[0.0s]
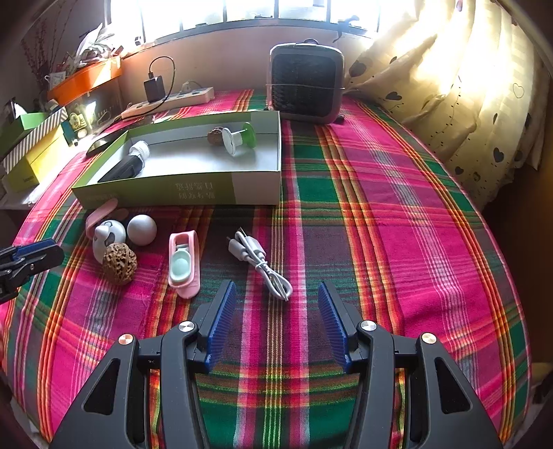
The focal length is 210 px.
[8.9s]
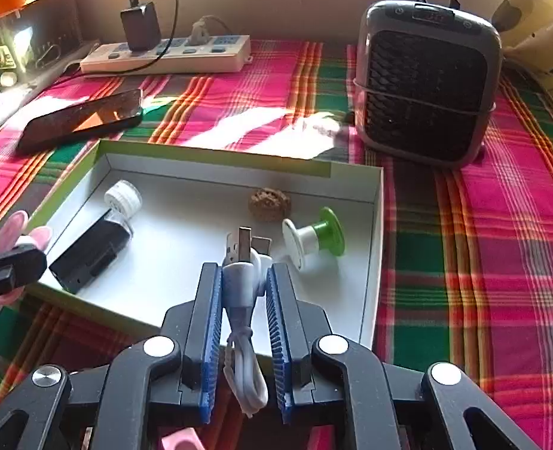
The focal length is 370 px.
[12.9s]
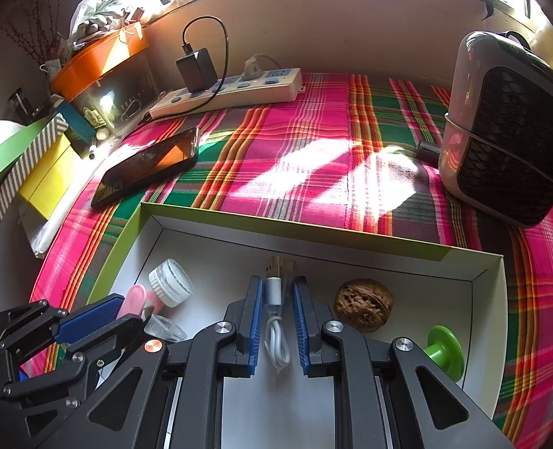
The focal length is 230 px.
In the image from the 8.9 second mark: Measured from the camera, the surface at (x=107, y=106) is 38.3 cm away.
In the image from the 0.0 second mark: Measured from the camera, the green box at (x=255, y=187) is 16.3 cm away.
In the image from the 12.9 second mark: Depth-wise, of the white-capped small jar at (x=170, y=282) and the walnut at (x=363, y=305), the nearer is the walnut.
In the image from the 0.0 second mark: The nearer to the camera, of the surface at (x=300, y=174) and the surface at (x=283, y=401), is the surface at (x=283, y=401).
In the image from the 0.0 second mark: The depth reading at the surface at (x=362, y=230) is 16.7 cm.
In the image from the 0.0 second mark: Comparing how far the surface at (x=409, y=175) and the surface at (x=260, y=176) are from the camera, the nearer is the surface at (x=260, y=176).
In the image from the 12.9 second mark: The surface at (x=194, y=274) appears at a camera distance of 14.8 cm.
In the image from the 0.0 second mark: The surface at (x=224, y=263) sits 14.8 cm from the camera.
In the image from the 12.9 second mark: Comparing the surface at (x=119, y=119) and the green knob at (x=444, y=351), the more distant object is the surface at (x=119, y=119).
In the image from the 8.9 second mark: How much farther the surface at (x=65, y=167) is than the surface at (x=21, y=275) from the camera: 18.4 cm.
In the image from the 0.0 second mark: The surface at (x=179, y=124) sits 25.4 cm from the camera.
